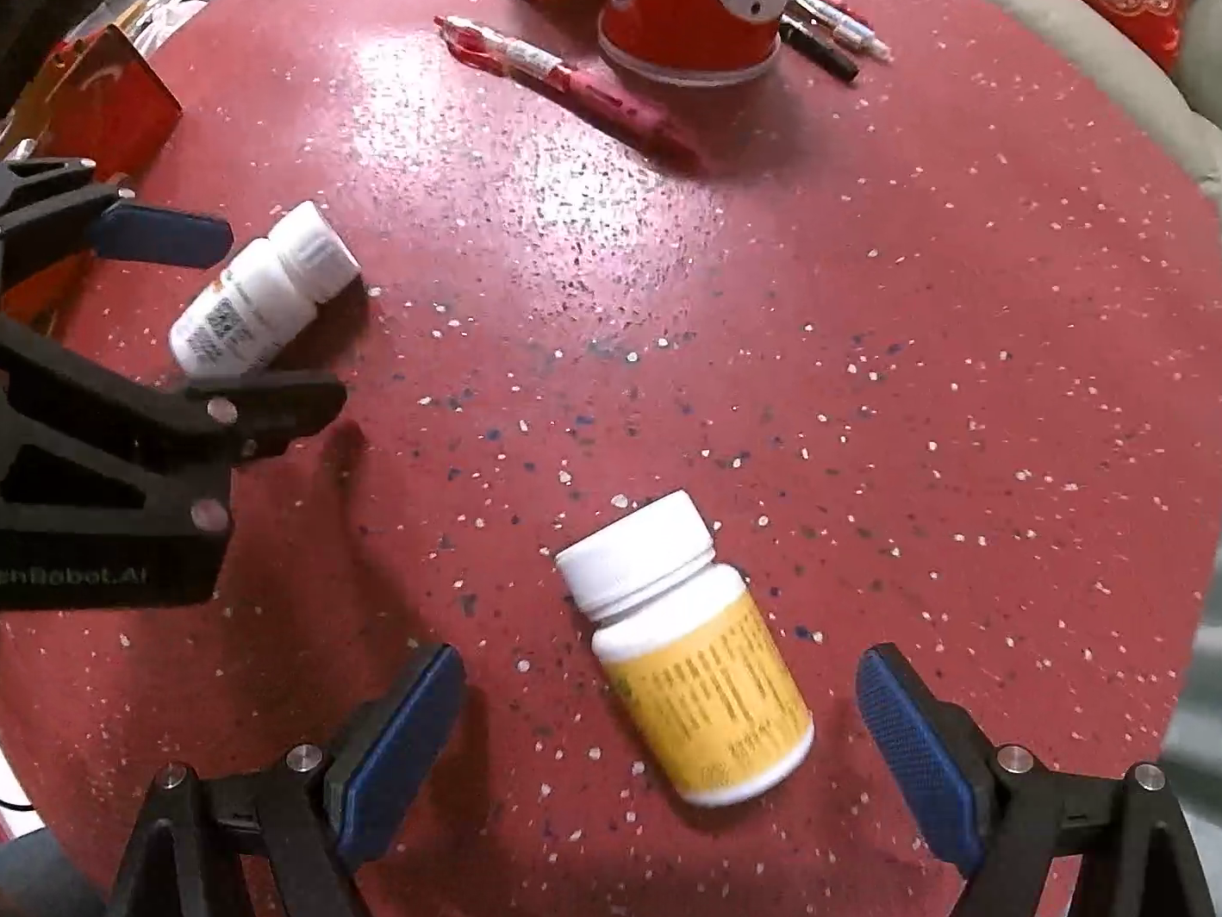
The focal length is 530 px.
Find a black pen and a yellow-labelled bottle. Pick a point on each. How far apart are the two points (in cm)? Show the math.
Black pen: pixel (843, 72), depth ≈ 15.5 cm
Yellow-labelled bottle: pixel (689, 656), depth ≈ 10.3 cm
Offset in the image plane ≈ 21.7 cm
Depth offset = 15.5 − 10.3 = 5.2 cm
Straight-line distance = √(offset in the image plane² + depth offset²) = √(21.7² + 5.2²) = 22.3 cm
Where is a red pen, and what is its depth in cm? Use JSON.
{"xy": [513, 53], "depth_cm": 14.0}
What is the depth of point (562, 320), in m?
0.142
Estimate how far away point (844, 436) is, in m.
0.144
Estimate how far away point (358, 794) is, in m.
0.063
